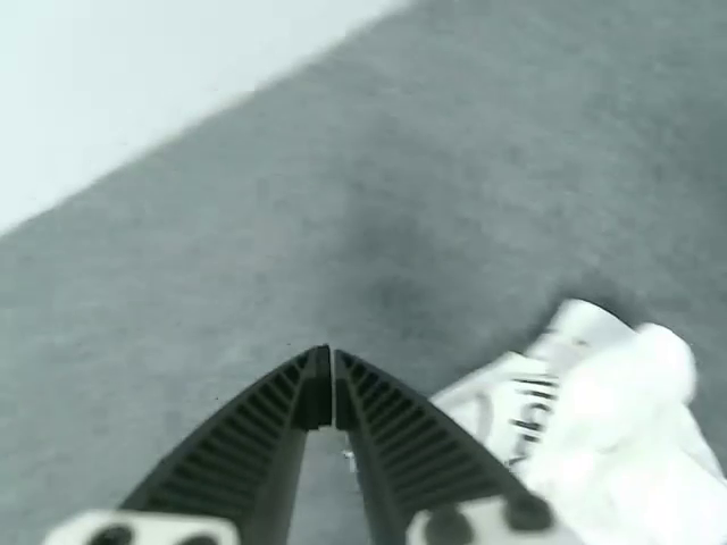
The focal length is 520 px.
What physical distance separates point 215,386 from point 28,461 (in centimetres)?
9.2

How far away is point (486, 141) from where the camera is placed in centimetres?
27.5

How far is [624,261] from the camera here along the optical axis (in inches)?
10.48

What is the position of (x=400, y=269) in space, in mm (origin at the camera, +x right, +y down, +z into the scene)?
(24, 1, 262)

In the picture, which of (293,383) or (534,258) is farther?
(534,258)

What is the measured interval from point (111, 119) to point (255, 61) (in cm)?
8.0

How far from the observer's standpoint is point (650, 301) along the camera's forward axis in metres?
0.26

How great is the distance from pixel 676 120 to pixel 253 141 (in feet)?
0.74

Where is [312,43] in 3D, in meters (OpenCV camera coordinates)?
(-0.022, -0.121, 0.280)

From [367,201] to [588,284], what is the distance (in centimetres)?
12.0

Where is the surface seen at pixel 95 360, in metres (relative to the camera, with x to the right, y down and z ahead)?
(-0.124, 0.044, 0.250)

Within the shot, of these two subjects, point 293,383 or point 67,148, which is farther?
point 67,148

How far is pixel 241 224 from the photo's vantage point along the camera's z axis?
0.861 feet

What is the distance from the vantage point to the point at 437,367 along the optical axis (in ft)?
0.84

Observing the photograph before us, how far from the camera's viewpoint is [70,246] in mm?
258

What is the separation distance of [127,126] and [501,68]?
0.656 ft

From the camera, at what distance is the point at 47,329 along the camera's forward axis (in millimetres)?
252

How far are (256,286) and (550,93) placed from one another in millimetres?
188

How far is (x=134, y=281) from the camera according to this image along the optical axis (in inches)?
10.09

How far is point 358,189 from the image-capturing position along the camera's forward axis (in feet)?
0.88

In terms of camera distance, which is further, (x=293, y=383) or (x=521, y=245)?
(x=521, y=245)
